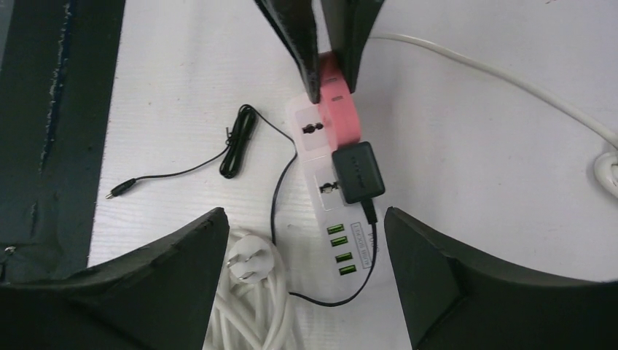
depth of the surface at (326, 163)
Tell me briefly.
Maybe 246 mm.
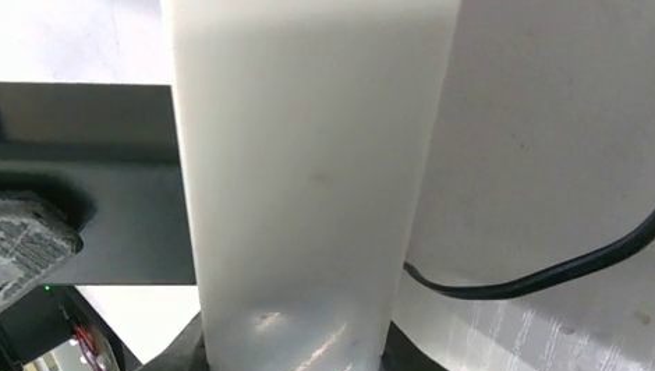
depth of the surface at (279, 116)
Tell me briefly.
Maybe 66 mm.
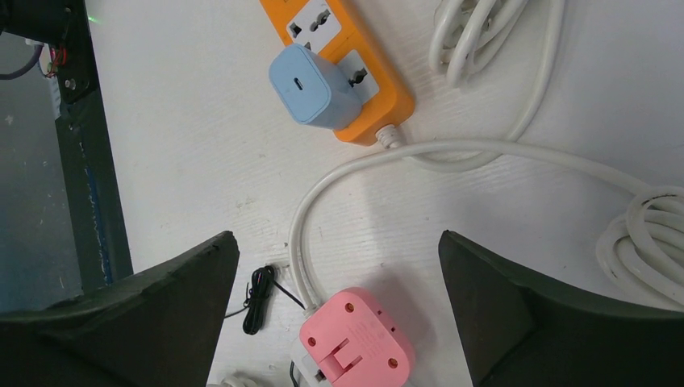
depth of the surface at (343, 317)
Tell me briefly.
Maybe 214 mm.
